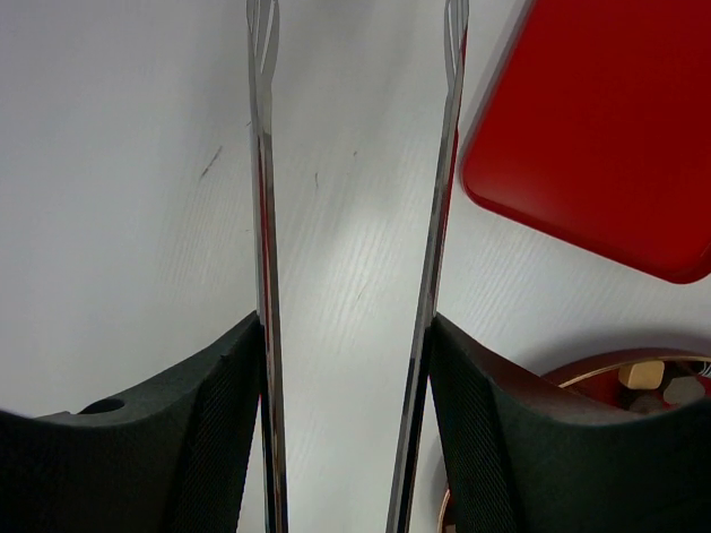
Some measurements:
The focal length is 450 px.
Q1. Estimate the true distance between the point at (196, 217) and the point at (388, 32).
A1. approx 16.1 cm

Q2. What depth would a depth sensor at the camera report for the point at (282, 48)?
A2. 25.0 cm.

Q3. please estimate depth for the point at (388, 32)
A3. The camera is 24.8 cm from the point at (388, 32).

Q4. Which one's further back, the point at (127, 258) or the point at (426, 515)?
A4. I'd go with the point at (426, 515).

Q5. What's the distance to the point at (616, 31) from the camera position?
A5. Looks like 24.8 cm.

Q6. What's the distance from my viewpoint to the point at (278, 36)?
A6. That's 24.8 cm.

